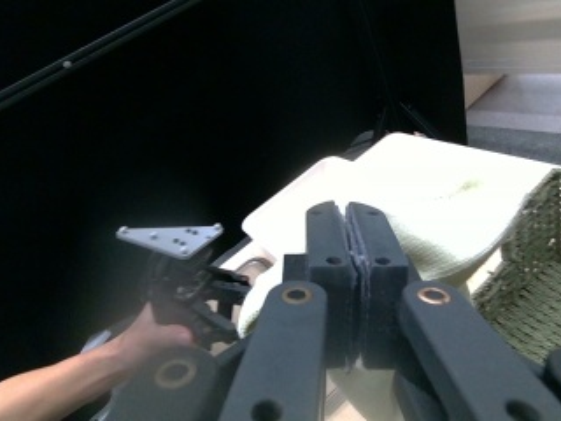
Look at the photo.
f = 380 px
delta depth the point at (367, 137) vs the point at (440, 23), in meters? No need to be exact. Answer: The point at (367, 137) is 0.5 m farther back.
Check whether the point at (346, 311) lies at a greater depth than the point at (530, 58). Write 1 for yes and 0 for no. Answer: 0
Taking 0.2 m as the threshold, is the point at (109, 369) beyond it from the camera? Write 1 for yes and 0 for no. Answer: 1
